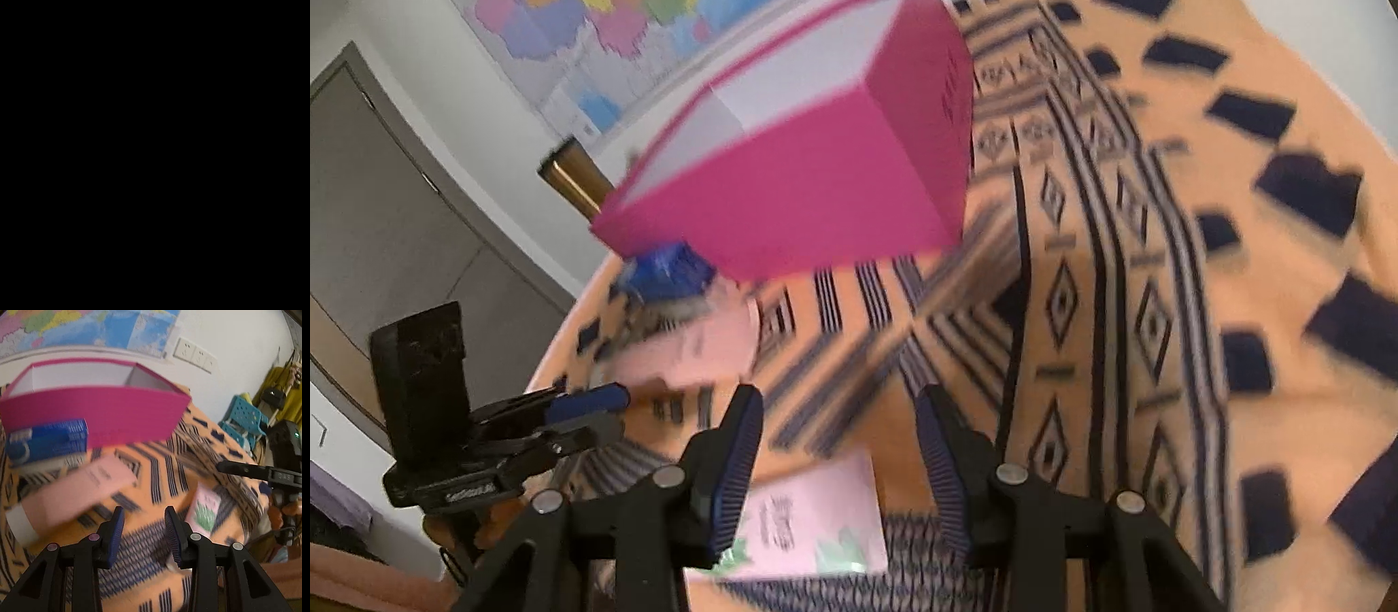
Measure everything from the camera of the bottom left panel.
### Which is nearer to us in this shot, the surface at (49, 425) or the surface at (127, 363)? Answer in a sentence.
Of the surface at (49, 425) and the surface at (127, 363), the shallower in depth is the surface at (49, 425).

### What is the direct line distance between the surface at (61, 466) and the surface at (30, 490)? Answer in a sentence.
The distance separating the surface at (61, 466) and the surface at (30, 490) is roughly 5.6 cm.

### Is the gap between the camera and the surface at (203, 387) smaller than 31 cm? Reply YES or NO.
NO

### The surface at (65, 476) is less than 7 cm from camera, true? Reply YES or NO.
NO

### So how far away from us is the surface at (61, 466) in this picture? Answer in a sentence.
From the viewpoint of this photo, the surface at (61, 466) is 16.9 cm away.

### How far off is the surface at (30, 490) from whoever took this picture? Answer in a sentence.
The z-distance from the camera to the surface at (30, 490) is 12.9 cm.

